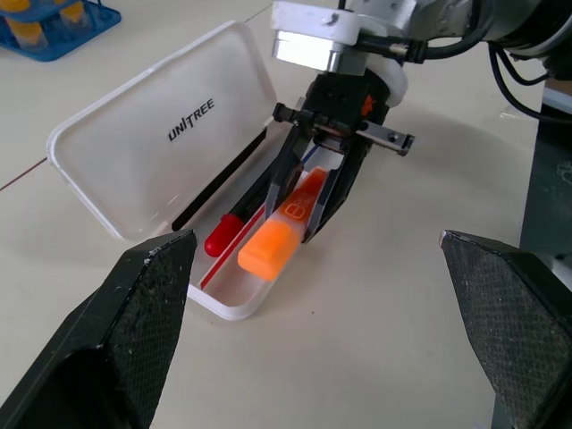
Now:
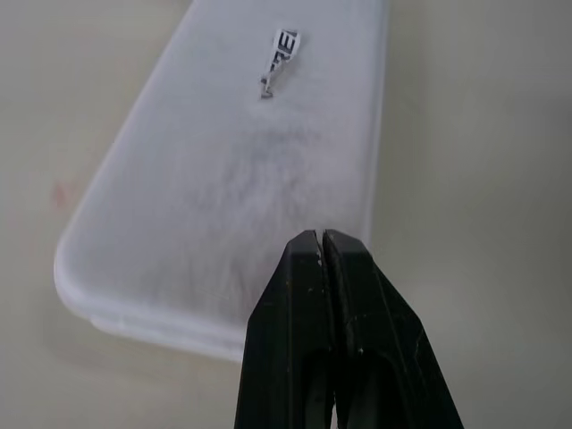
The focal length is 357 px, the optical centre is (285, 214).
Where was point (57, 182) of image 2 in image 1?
[171, 218]
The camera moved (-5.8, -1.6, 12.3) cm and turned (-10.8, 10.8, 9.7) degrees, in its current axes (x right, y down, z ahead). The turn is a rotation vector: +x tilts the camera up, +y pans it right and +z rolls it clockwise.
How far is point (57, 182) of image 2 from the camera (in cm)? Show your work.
In image 1: (171, 218)
Lens distortion: small
Corrected for the turn = (171, 218) rotated by (10.8, -10.8, -9.7) degrees = (86, 175)
Disparity in x = 86 - 57 = 29 px
Pixels from centre = 86 - 285 = -199 px
Depth = (focal length * move right - pixels from centre * move ahead) / disparity = (357 * (-5.8) - (-199) * 12.3) / 29 = (-2070.6 - (-2447.7)) / 29 = 377.1 / 29 = 13.0 cm
